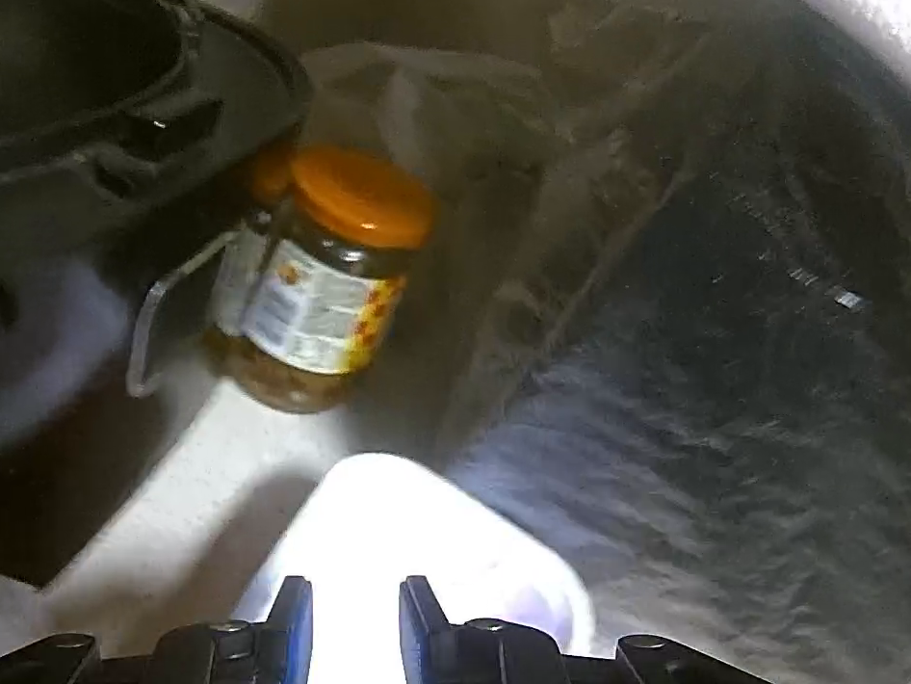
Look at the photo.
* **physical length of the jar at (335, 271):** 12.8 centimeters
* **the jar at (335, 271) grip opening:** 6.0 centimeters
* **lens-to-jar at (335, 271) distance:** 29.7 centimeters
